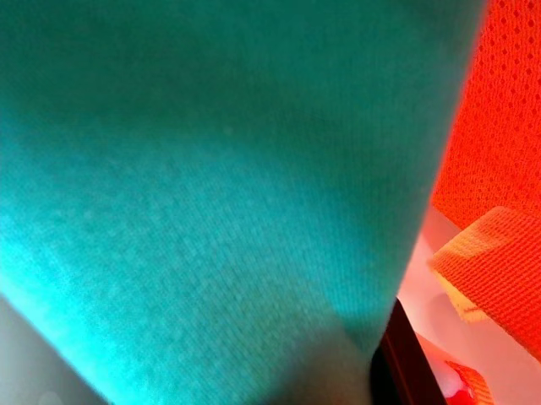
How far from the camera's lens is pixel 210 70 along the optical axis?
50 mm

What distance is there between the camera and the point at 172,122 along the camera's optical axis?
0.049 meters

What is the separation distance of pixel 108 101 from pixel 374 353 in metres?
0.063

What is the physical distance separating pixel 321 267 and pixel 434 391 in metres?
0.034

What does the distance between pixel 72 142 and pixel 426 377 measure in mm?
73

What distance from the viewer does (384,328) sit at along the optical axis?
0.211 ft

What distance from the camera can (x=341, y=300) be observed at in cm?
6.0

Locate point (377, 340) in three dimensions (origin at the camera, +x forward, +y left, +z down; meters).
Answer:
(0.064, -0.021, 0.027)

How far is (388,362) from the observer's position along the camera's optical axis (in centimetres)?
6.1

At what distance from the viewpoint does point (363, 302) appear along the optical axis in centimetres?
6.2

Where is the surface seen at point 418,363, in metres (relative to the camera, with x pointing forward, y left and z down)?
(0.063, -0.029, 0.031)

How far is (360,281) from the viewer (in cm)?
6.1

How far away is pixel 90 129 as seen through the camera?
0.046 metres

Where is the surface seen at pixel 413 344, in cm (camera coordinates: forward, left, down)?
(6.6, -2.9, 2.8)

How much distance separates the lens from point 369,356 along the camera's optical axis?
0.200 feet

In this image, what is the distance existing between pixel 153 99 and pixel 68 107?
0.037 ft
